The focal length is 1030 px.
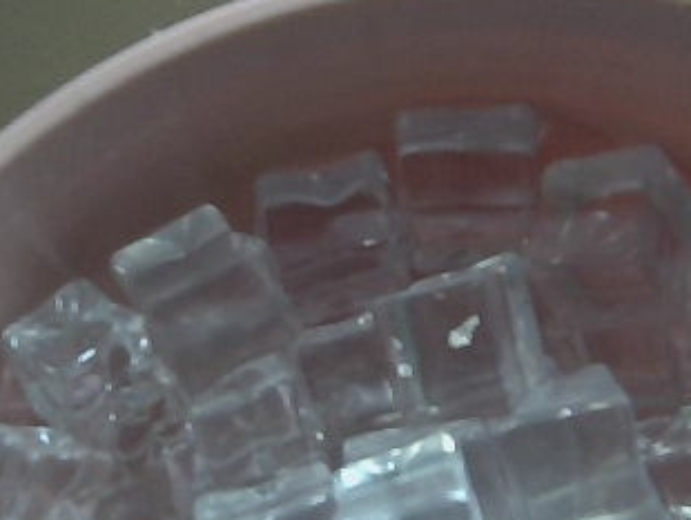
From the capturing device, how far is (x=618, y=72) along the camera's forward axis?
14.9 cm

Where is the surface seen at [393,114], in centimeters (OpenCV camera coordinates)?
(0.8, -2.3, 16.8)

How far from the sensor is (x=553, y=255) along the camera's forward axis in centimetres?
17.4

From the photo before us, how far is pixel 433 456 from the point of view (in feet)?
0.51

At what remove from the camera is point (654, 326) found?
17.6 cm

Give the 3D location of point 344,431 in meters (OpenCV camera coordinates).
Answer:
(0.000, 0.029, 0.173)

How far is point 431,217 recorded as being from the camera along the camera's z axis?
0.571 ft

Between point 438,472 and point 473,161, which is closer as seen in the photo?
point 438,472

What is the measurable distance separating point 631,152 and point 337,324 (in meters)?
0.06

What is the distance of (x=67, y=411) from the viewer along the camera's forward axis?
17.0cm

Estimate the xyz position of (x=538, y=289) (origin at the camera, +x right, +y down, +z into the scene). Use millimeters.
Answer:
(32, 5, 175)

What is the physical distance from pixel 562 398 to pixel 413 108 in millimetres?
53

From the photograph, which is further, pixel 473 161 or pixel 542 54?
pixel 473 161

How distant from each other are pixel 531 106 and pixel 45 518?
106mm

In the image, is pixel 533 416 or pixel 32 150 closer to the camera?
pixel 32 150

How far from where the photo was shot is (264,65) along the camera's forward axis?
13.9cm

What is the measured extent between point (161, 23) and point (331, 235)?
80 mm

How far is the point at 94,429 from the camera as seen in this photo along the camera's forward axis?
172 millimetres

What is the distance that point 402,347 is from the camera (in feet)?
0.56

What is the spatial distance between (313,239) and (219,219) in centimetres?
1.6

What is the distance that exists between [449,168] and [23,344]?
75 millimetres
